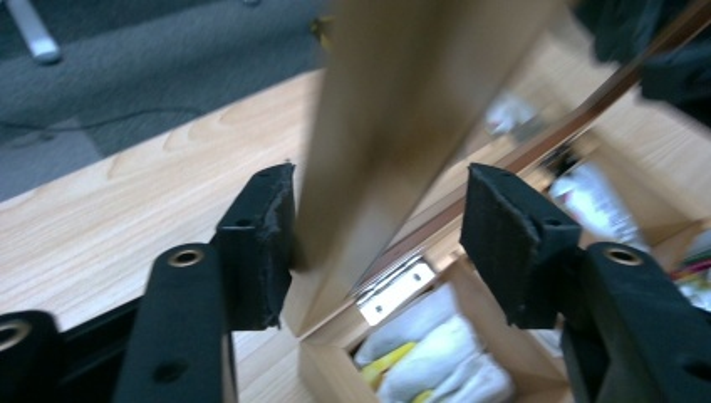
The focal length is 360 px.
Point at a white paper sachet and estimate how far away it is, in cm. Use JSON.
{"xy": [425, 366], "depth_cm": 16.6}
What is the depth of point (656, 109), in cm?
39.1
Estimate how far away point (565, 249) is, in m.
0.067
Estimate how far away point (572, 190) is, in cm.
21.8
